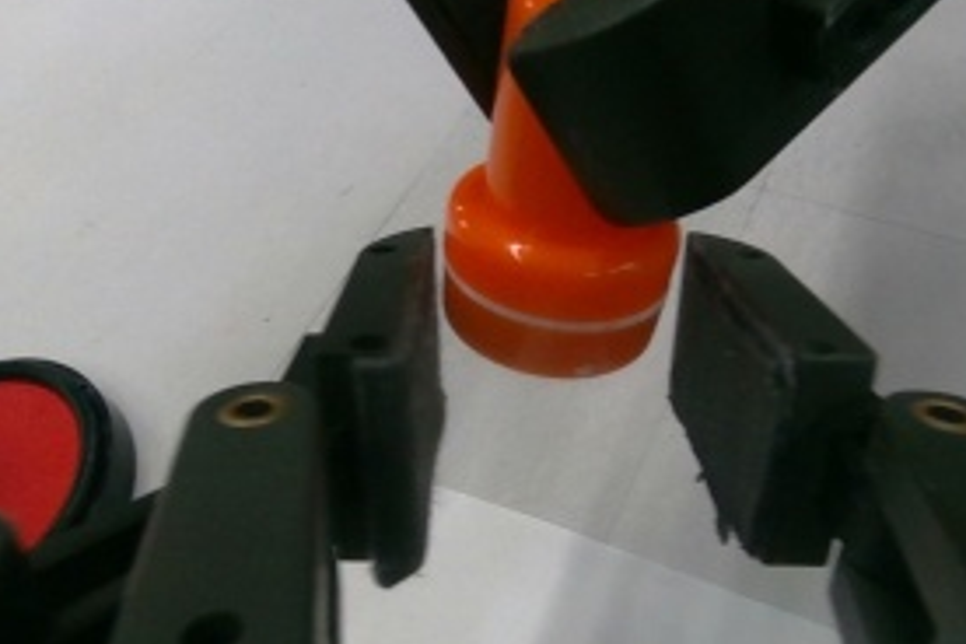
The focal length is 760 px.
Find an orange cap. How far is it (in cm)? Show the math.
Location: (554, 274)
Endpoints: (452, 195), (667, 281)
Size in pixels = √((667 − 452)² + (281 − 195)²) = 232 px
Physical size ≈ 2.6 cm
Depth = focal length × physical size ÷ size in pixels = 760 × 2.6 ÷ 232 = 8.5 cm
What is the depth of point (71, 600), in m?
0.06
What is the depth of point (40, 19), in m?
0.29
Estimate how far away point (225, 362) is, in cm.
19.5
